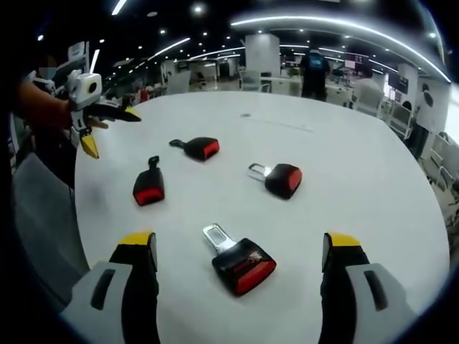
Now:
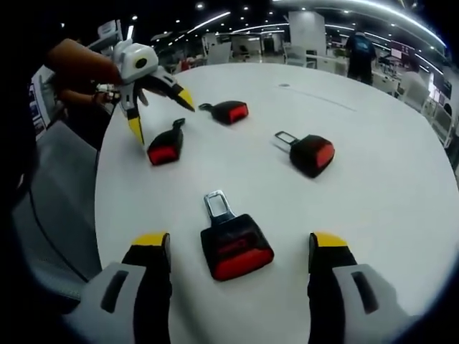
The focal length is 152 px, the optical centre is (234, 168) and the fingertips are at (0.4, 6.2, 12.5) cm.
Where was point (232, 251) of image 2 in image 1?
[244, 268]
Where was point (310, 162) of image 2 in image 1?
[284, 187]
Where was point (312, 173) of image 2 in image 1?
[286, 196]
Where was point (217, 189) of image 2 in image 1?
[212, 223]
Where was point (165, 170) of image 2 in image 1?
[153, 210]
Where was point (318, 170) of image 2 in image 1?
[291, 192]
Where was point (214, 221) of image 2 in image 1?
[218, 250]
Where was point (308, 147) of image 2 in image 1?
[280, 175]
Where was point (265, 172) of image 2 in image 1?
[247, 201]
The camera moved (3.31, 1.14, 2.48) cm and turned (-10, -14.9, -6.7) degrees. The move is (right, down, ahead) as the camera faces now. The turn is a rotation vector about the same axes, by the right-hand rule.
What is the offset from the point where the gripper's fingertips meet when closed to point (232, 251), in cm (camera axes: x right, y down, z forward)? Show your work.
Same point in image 1: (244, 268)
Lens distortion: large, but it has little effect on this depth
With the camera's turn undone = (244, 268) rotated by (10, 14.9, 6.7) degrees = (272, 239)
Disparity in x = 272 - 232 = 40 px
Pixels from centre = 272 - 234 = 38 px
Depth = (focal length × move right - pixels from centre × move ahead) / disparity = (152 × 3.31 - 38 × 2.48) / 40 = (503.12 - 94.24) / 40 = 408.88 / 40 = 10.2 cm
Right of the camera ≈ -0.2 cm
Down from the camera ≈ 6.3 cm
From the fingertips = (right, down, depth) - fingertips = (-0.2, 6.3, 10.2) - (0.4, 6.2, 12.5) = (-0.6, 0.1, -2.3) cm
Is that point where the fingertips would close? yes
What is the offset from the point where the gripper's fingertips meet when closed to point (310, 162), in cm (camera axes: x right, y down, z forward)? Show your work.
Same point in image 1: (284, 187)
Lens distortion: too large to triangulate
Estimated depth ≈ 15.9 cm
Right of the camera ≈ 8.8 cm
Down from the camera ≈ -0.7 cm
From the fingertips = (right, down, depth) - fingertips = (8.8, -0.7, 15.9) - (0.4, 6.2, 12.5) = (8.4, -6.9, 3.4) cm
Is that point where the fingertips would close? no
